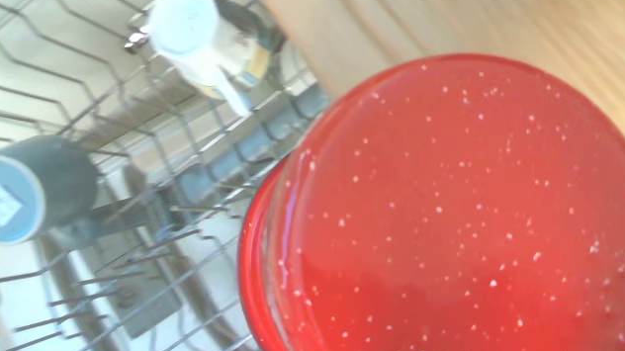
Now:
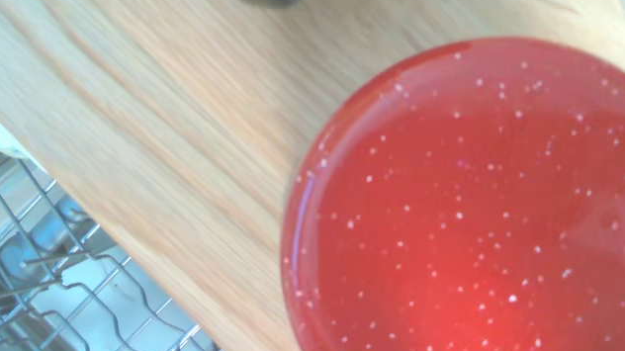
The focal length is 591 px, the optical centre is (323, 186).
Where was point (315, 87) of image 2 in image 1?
[566, 43]
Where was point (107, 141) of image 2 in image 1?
[376, 65]
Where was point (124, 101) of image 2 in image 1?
[396, 33]
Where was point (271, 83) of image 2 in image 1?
[526, 34]
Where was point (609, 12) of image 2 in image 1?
out of view
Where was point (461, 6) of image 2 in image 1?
out of view
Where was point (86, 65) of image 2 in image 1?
[370, 0]
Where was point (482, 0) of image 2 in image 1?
out of view
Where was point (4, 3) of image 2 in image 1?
out of view
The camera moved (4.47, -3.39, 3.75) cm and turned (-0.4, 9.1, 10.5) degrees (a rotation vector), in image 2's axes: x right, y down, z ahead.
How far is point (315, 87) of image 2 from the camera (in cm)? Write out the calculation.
Match in image 1: (566, 43)
Lens distortion: small
With the camera's turn undone = (566, 43) rotated by (0.4, -9.1, -10.5) degrees = (434, 14)
Shift in x = 434 - 315 = 119 px
Pixels from centre = 434 - 323 = 111 px
Depth = (focal length * move right - pixels from centre * move ahead) / shift = (591 * 4.47 - 111 * 3.75) / 119 = (2641.77 - 416.25) / 119 = 2225.52 / 119 = 18.7 cm
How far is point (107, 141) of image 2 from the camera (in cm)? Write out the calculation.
Match in image 1: (376, 65)
Lens distortion: small
With the camera's turn undone = (376, 65) rotated by (0.4, -9.1, -10.5) degrees = (259, 61)
Shift in x = 259 - 107 = 152 px
Pixels from centre = 259 - 323 = -64 px
Depth = (focal length * move right - pixels from centre * move ahead) / shift = (591 * 4.47 - (-64) * 3.75) / 152 = (2641.77 - (-240)) / 152 = 2881.77 / 152 = 19.0 cm
